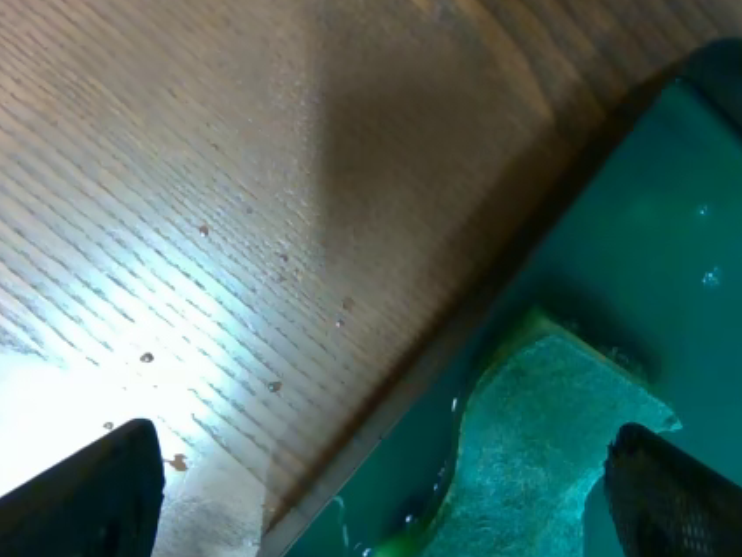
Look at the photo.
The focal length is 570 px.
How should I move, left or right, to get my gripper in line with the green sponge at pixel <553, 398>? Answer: right
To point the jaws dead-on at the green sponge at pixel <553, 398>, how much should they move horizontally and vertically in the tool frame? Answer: 2.4 inches right and 2.5 inches down
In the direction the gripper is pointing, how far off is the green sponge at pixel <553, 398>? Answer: 3.5 inches
